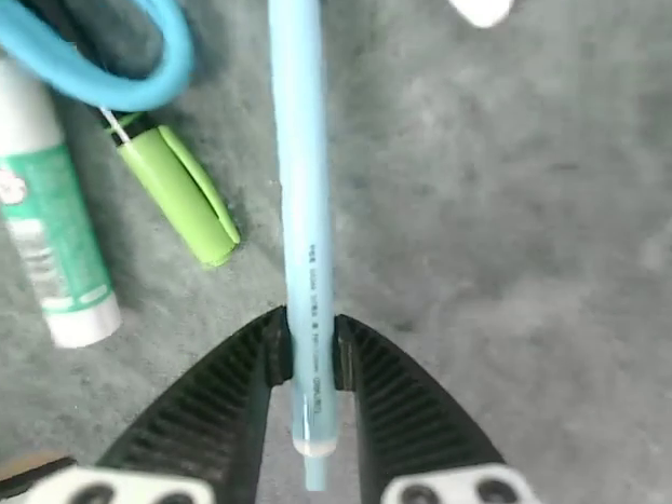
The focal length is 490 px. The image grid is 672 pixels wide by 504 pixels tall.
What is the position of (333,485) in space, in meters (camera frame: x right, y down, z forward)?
(-0.001, 0.095, 0.200)

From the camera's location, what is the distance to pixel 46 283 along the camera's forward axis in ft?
0.48

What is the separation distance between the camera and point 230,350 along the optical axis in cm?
11.4

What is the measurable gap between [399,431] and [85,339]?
0.11 m

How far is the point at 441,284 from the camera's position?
16.0cm

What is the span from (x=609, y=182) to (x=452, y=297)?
0.192 feet

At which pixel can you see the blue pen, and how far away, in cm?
(298,152), 11.4 cm

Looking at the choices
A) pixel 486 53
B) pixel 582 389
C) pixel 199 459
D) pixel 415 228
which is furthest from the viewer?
pixel 582 389

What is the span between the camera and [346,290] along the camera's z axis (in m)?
0.16

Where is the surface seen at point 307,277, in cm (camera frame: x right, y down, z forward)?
(-0.7, 0.7, 12.3)

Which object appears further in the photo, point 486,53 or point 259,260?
point 259,260

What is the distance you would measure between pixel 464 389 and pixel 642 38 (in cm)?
12.3

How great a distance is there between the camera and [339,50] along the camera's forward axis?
0.13m

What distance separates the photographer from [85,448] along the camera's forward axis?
0.647 feet

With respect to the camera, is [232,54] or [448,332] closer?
[232,54]

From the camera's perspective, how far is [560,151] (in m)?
0.14

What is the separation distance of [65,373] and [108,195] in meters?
0.08

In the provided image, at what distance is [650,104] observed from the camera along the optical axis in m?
0.13
